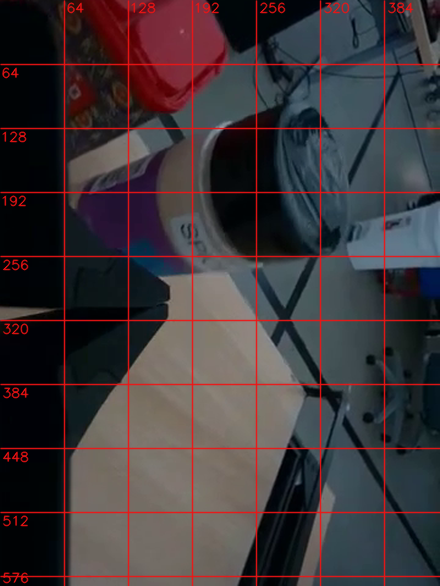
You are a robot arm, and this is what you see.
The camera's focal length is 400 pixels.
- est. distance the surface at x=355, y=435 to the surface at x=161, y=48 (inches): 113
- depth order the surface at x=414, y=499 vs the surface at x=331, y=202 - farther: surface at x=414, y=499
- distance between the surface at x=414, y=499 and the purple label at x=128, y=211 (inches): 164
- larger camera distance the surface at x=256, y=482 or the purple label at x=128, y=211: surface at x=256, y=482
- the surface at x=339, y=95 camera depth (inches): 110
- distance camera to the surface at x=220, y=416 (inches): 9
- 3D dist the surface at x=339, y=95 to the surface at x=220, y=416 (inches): 122
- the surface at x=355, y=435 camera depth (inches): 104
